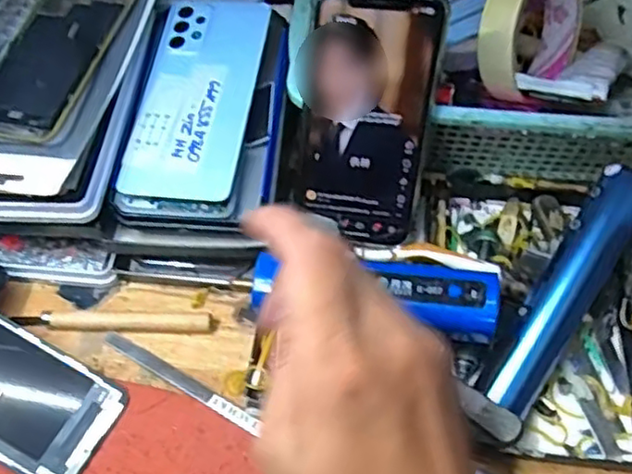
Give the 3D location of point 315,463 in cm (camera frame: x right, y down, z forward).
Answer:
(-0.1, 7.8, 22.0)

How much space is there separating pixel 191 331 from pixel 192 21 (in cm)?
20.7

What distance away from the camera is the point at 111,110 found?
15.51 inches

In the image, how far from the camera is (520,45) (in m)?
0.490

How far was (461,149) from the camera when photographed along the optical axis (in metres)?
0.439

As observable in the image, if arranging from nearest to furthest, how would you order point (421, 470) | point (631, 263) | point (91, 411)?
point (421, 470) → point (91, 411) → point (631, 263)

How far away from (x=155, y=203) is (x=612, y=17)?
342 millimetres

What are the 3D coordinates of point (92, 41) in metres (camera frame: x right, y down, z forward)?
(-0.139, -0.121, 0.402)

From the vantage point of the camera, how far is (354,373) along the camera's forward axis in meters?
0.218

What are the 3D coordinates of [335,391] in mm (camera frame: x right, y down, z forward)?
(6, 51, 216)

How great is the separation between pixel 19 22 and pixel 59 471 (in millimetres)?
285

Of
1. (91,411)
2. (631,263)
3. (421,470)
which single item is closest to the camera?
(421,470)

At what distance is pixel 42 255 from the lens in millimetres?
412

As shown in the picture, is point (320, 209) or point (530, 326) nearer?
point (530, 326)

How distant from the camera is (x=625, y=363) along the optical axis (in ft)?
1.249

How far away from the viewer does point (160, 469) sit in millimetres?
343

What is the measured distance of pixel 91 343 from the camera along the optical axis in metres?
0.390

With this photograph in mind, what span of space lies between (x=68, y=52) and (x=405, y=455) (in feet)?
1.030

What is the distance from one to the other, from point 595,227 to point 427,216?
10.6 centimetres

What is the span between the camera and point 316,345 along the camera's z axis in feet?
0.721

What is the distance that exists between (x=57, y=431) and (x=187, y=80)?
0.229 m

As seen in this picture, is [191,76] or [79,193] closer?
[79,193]

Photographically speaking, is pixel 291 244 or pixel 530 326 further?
pixel 530 326
